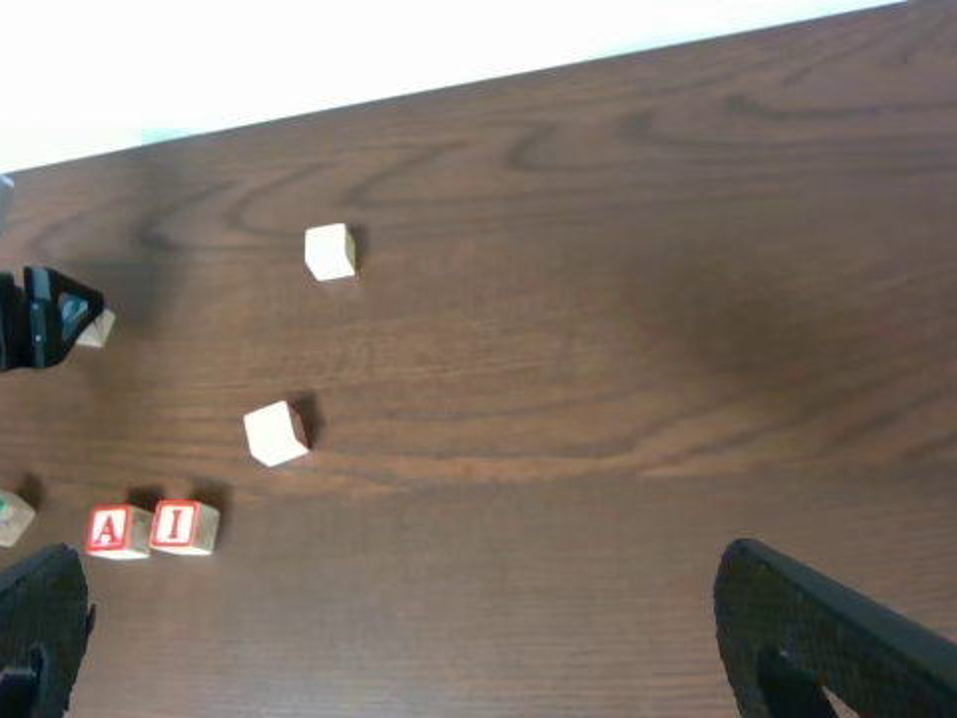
Does the block at pixel (186, 519) have a width larger than 0.7 inches? Reply YES or NO.
YES.
